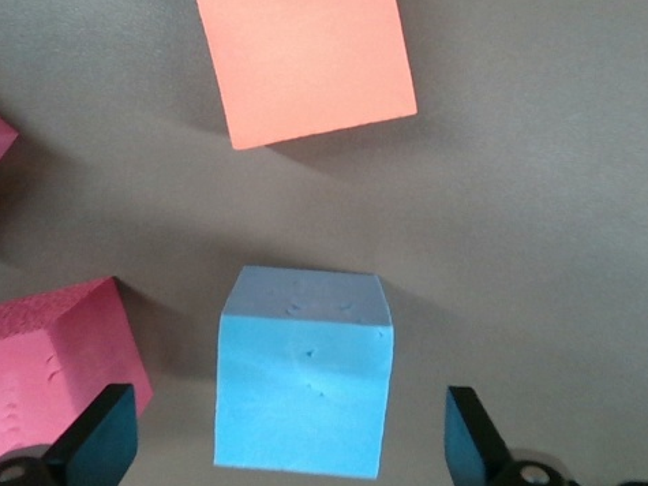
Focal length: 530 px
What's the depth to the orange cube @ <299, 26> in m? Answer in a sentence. In camera coordinates, the orange cube @ <299, 26> has a depth of 0.157 m.
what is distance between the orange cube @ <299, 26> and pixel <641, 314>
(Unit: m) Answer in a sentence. Between the orange cube @ <299, 26> and pixel <641, 314>, the distance is 0.204 m.
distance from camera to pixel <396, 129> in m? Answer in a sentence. Along the camera's viewing axis, pixel <396, 129> is 0.225 m out.
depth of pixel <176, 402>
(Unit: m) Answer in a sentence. Pixel <176, 402> is at a depth of 0.257 m.
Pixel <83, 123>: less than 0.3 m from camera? Yes
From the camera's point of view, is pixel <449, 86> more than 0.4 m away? No
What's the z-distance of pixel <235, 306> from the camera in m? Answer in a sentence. Along the camera's viewing axis, pixel <235, 306> is 0.192 m out.
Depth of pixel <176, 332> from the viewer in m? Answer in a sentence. The depth of pixel <176, 332> is 0.248 m.
